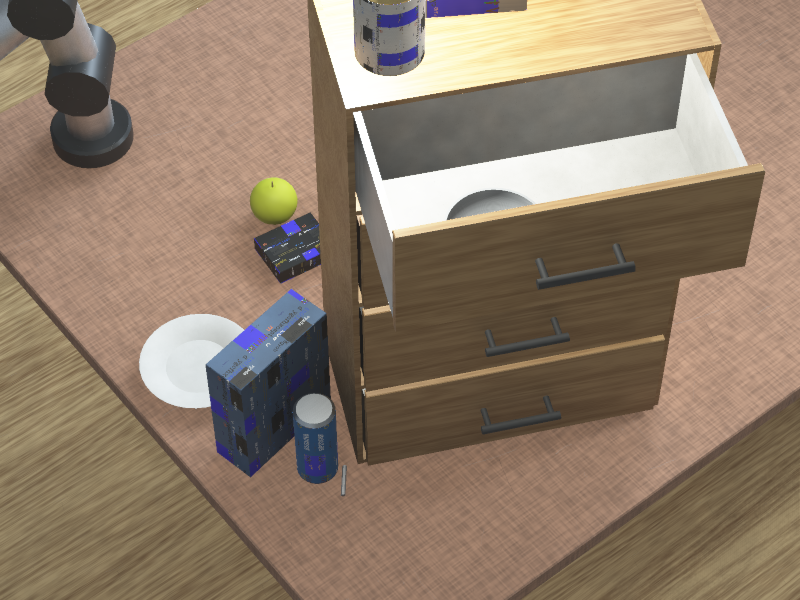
Please determine how far apart the can seen at (315, 438) and the plate seen at (184, 357) are. Use m. A rough figure will do.
Answer: around 0.3 m
The box seen at (267, 380) is how far from the spot at pixel (485, 88), in m? A rough figure will do.
Answer: around 0.6 m
For my depth test, please say which of the can seen at (315, 438) and the spot at pixel (44, 384) is the farther object.
Answer: the spot at pixel (44, 384)
